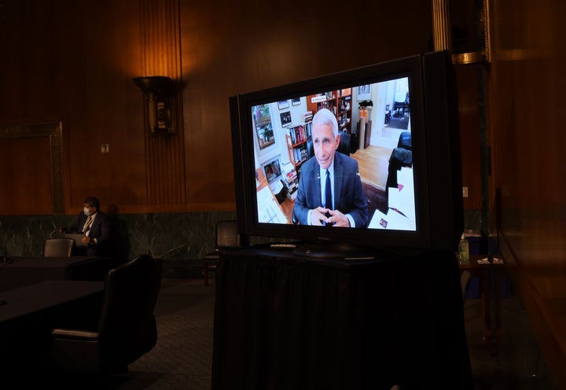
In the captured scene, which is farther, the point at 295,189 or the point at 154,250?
the point at 154,250

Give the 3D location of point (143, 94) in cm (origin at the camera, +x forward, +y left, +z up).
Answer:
(891, 227, 163)

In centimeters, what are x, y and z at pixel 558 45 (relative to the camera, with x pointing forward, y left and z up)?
(109, -55, 30)

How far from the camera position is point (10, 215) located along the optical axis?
9.74 meters

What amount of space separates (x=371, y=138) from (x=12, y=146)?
9.05 meters

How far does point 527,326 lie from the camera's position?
5.98ft

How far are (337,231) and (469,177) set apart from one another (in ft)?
17.6

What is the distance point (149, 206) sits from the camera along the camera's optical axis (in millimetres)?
8922

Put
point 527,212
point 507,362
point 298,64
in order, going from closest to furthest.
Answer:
point 527,212 < point 507,362 < point 298,64

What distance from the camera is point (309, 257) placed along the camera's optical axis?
2348 millimetres

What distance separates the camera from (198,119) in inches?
343

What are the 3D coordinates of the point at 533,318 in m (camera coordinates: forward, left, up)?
(1.65, -0.75, -0.37)

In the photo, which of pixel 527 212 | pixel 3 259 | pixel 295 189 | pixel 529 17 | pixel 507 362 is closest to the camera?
pixel 529 17

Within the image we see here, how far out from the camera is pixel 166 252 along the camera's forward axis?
8.78 metres

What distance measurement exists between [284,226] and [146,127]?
670 cm

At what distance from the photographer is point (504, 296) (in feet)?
9.50

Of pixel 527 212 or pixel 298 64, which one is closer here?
pixel 527 212

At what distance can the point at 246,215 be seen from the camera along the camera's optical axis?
2912mm

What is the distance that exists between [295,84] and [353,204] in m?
0.62

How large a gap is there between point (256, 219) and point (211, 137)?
5964mm

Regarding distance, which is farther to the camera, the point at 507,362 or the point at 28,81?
the point at 28,81

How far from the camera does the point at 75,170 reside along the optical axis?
930cm

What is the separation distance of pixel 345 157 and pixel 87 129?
7.71m
